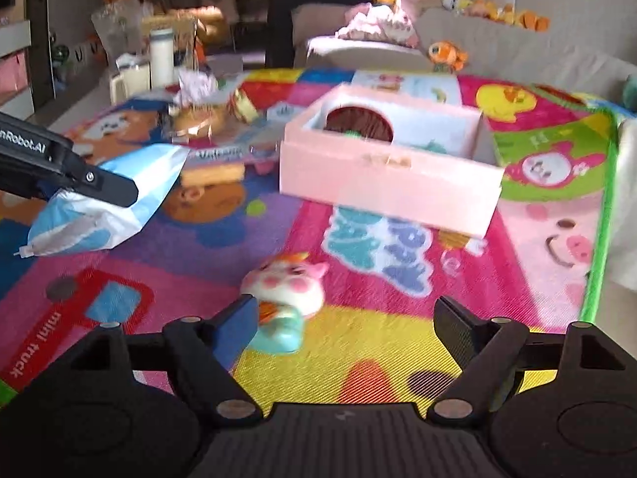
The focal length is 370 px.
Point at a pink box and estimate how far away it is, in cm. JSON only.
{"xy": [450, 190], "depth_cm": 29.5}
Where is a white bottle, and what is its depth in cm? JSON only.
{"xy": [161, 38], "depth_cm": 77.0}
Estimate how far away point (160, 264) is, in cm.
25.2
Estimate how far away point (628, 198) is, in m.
0.361
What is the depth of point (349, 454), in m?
0.045
